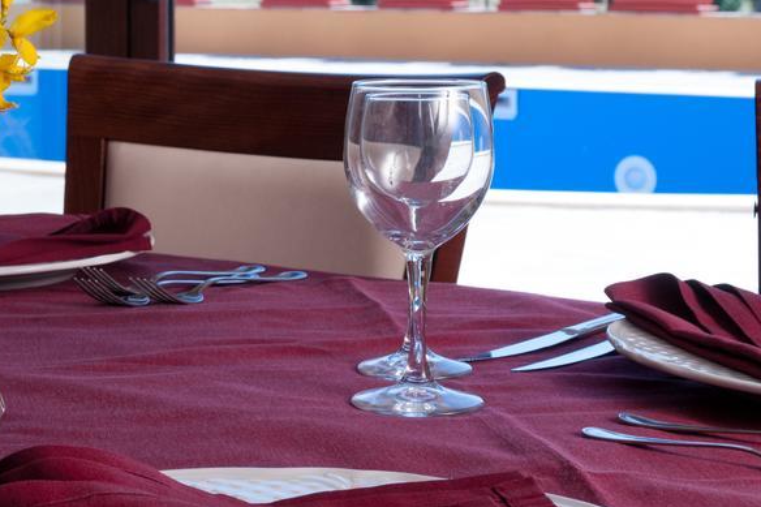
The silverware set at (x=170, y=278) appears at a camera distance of 1.509 meters.
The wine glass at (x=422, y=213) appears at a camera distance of 1.229 meters.
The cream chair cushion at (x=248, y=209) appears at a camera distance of 1.803 meters.
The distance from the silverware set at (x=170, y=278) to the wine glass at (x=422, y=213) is 0.314 meters.
